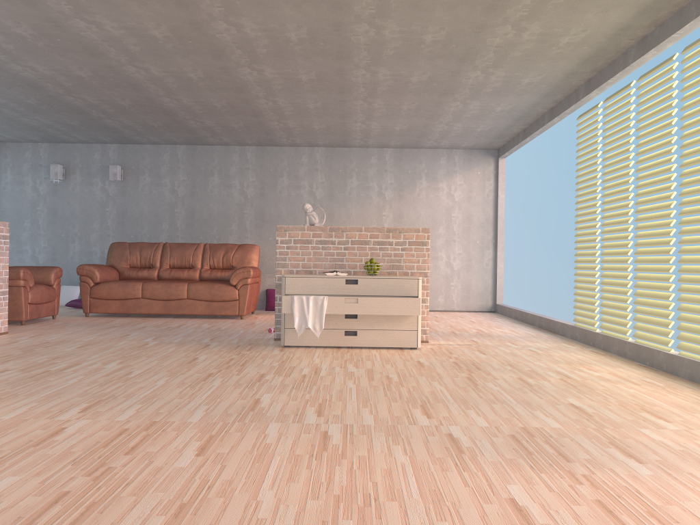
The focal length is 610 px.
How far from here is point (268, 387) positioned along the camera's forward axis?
3.50 metres

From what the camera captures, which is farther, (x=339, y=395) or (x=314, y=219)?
(x=314, y=219)

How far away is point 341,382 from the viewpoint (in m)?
3.67

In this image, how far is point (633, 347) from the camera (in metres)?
4.69

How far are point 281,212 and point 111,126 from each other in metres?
2.65

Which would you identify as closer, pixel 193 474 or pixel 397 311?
pixel 193 474

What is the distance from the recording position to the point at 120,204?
363 inches

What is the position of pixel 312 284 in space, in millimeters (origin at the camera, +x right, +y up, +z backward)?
(-313, -187, -5100)

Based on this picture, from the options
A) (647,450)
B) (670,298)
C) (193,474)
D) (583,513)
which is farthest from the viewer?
(670,298)

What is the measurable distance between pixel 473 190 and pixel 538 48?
4.40m

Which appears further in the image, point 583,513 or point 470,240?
point 470,240

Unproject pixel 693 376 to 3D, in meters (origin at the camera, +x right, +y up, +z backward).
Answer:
(2.19, -0.73, -3.86)

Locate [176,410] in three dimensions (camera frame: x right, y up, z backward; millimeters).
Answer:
(-836, -714, -2925)

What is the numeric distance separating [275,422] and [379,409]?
1.84 ft

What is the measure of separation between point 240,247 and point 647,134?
17.4ft

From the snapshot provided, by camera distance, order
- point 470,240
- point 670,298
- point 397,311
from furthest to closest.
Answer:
point 470,240, point 397,311, point 670,298

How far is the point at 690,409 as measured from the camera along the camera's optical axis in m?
3.12

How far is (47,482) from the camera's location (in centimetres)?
196

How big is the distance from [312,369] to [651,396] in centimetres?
206

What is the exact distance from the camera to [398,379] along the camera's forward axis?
3.78 m

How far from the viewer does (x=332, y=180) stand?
921 cm

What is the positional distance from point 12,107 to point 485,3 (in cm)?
570

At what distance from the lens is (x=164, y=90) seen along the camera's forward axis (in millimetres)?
6254
